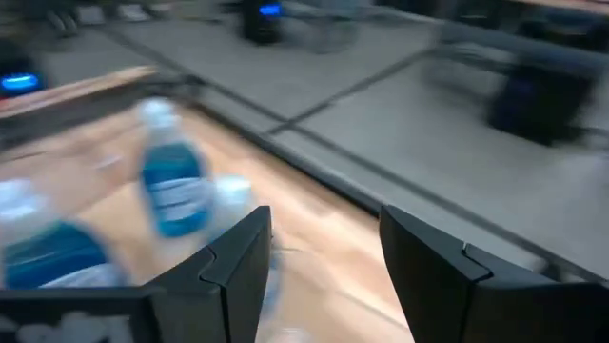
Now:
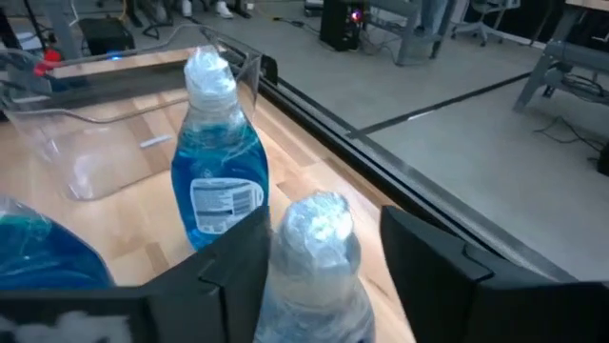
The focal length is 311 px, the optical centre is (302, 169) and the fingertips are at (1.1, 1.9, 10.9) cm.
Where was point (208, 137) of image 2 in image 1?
[163, 153]
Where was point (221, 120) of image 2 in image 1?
[171, 140]
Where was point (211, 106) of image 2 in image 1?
[163, 133]
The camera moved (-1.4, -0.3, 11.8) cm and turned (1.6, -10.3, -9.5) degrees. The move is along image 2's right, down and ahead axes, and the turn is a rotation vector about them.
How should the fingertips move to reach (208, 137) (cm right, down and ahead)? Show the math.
Match in image 1: (163, 153)
Lens distortion: small
Without the rotation = (163, 153) rotated by (-1.6, 10.3, 9.5) degrees = (229, 145)
Parallax in x = 229 - 208 = 21 px
Pixels from centre = 229 - 302 = -73 px
Depth = (focal length · move right - pixels from centre · move ahead) / parallax = (311 · (-1.4) - (-73) · 11.8) / 21 = (-435.4 - (-861.4)) / 21 = 426 / 21 = 20.3 cm
Right of the camera = (x - centre x) · depth / focal length = (208 - 302) · 20.3 / 311 = -6.1 cm
Down from the camera = (y - centre y) · depth / focal length = (137 - 169) · 20.3 / 311 = -2.1 cm
Offset = (right, down, depth) - fingertips = (-6.1, -2.1, 20.3) - (1.1, 1.9, 10.9) = (-7.2, -4.0, 9.4) cm
If I closed now, would that point be between the fingertips? no
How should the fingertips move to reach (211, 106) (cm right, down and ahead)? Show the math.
Match in image 1: (163, 133)
Lens distortion: small
Without the rotation = (163, 133) rotated by (-1.6, 10.3, 9.5) degrees = (232, 127)
Parallax in x = 232 - 211 = 21 px
Pixels from centre = 232 - 302 = -70 px
Depth = (focal length · move right - pixels from centre · move ahead) / parallax = (311 · (-1.4) - (-70) · 11.8) / 21 = (-435.4 - (-826)) / 21 = 390.6 / 21 = 18.6 cm
Right of the camera = (x - centre x) · depth / focal length = (211 - 302) · 18.6 / 311 = -5.4 cm
Down from the camera = (y - centre y) · depth / focal length = (106 - 169) · 18.6 / 311 = -3.8 cm
Offset = (right, down, depth) - fingertips = (-5.4, -3.8, 18.6) - (1.1, 1.9, 10.9) = (-6.5, -5.7, 7.7) cm
If I closed now, would that point be between the fingertips? no
